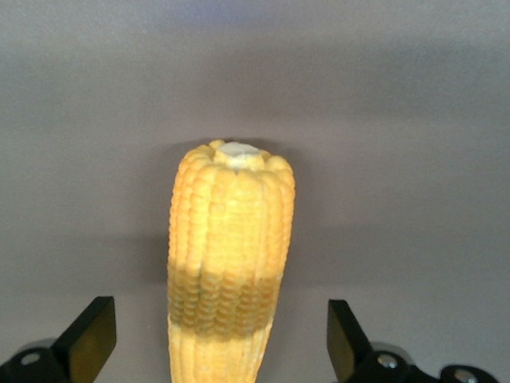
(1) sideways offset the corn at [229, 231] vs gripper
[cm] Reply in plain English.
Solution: The left/right gap between the gripper fingers and the corn at [229, 231] measures 0.4 cm right.
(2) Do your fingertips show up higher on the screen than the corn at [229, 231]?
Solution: No.
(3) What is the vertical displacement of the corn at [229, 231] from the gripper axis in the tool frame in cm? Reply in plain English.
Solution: To bring the jaws onto the corn at [229, 231] vertically in the wrist view, the gripper should travel 4.3 cm up.
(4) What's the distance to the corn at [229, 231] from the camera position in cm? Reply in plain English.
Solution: The corn at [229, 231] appears at a camera distance of 13.3 cm.
